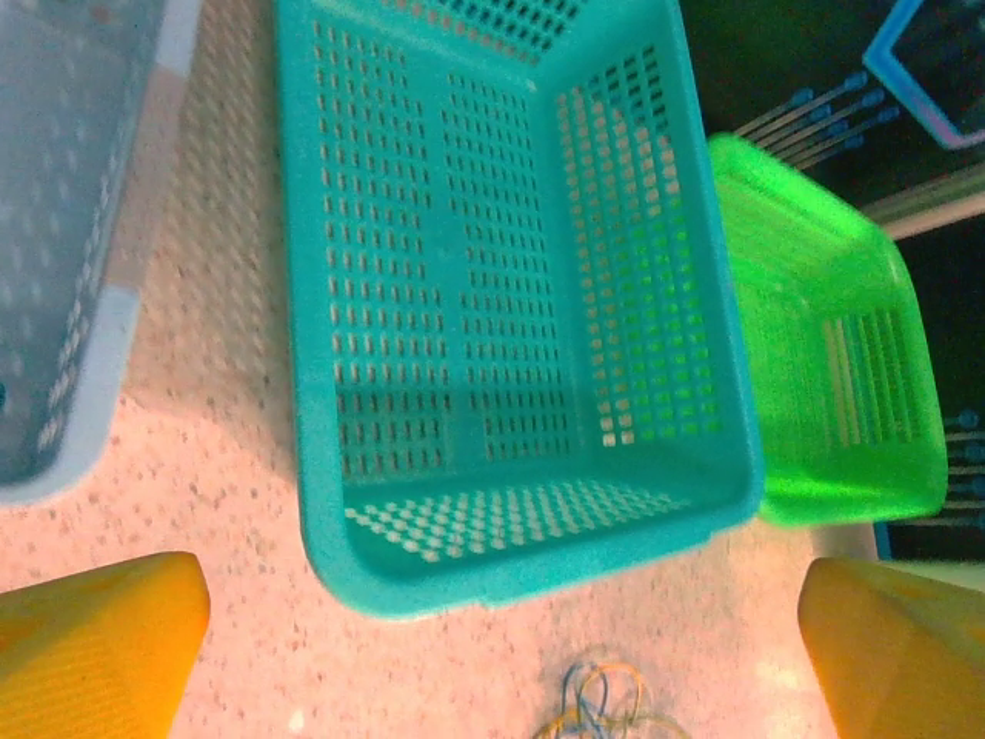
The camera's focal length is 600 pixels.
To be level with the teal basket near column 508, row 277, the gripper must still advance 11.8in.
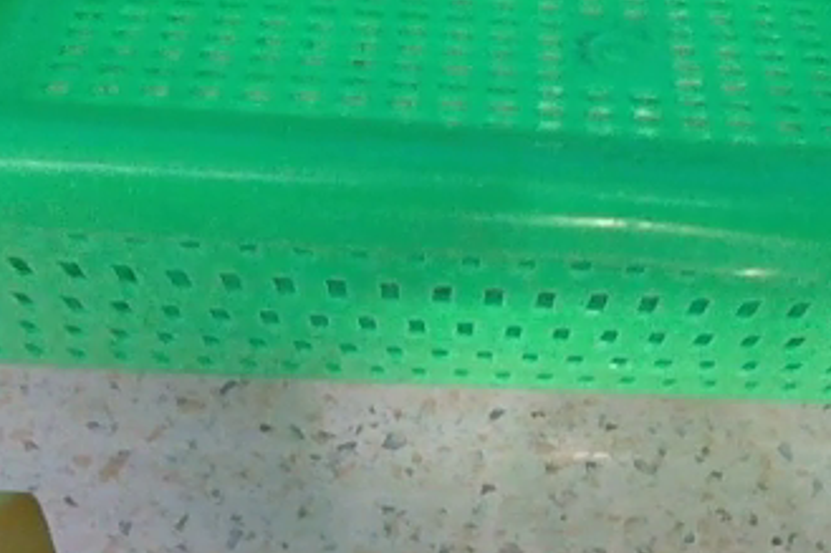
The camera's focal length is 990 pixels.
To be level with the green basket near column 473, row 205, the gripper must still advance 0.8in.
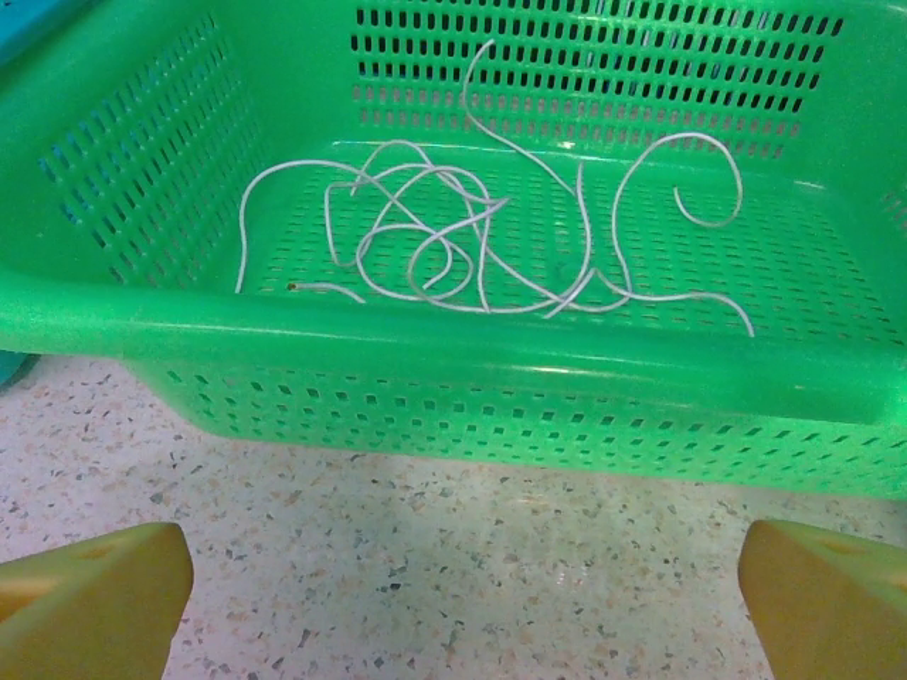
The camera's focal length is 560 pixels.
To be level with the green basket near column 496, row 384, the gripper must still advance 0.7in.
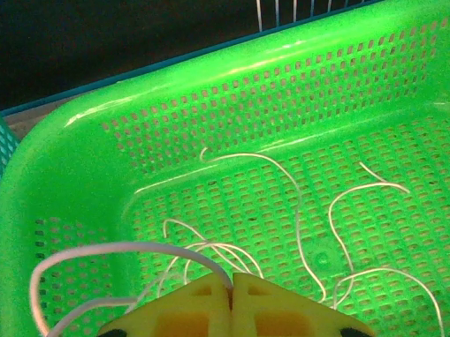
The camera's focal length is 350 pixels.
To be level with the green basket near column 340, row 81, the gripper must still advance 7.3in.
